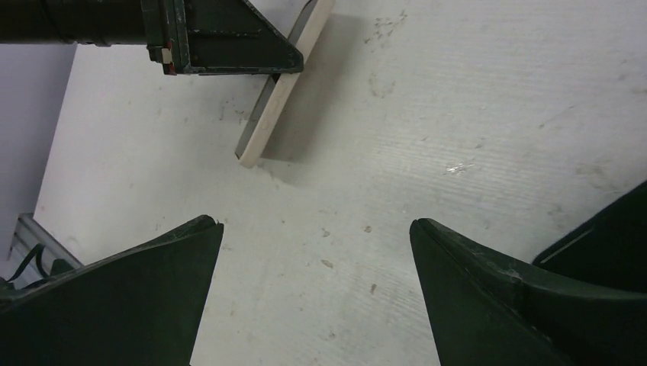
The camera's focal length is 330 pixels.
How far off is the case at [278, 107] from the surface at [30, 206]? approx 0.646 metres
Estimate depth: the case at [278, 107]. Close to 0.241 metres.
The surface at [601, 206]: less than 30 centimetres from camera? yes
